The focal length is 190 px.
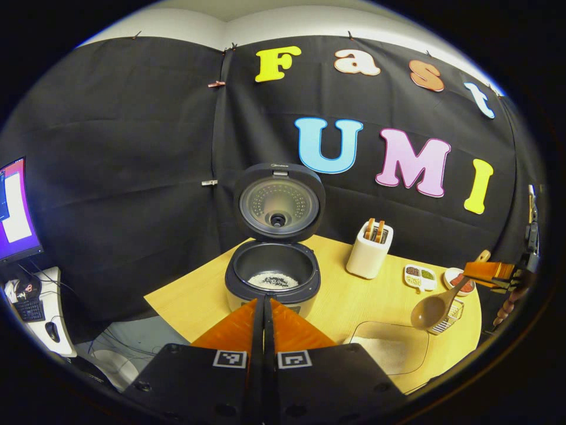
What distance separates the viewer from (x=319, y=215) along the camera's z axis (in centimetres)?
47.6

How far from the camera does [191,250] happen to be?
100.6cm

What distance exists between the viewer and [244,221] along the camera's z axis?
0.50 metres

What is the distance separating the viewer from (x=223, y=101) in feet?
3.10

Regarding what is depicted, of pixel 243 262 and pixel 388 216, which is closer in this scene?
pixel 243 262

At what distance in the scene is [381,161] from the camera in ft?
2.46

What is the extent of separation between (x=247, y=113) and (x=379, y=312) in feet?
3.90

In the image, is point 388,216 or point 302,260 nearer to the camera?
point 302,260

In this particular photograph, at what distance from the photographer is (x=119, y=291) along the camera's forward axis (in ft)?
2.02

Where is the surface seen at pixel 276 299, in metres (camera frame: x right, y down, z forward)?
(-0.010, 0.195, 0.341)

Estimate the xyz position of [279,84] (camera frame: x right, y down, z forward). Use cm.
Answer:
(-0.3, -79.6, 81.6)

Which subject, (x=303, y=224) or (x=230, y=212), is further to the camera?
(x=230, y=212)

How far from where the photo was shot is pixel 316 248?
809 millimetres

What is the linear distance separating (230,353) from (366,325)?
1.261ft

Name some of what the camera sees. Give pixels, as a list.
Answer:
- brown wooden spoon [437, 306]

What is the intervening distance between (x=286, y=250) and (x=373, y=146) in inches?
25.54

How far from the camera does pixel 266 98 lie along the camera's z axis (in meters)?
0.88

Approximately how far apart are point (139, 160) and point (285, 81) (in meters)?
0.87
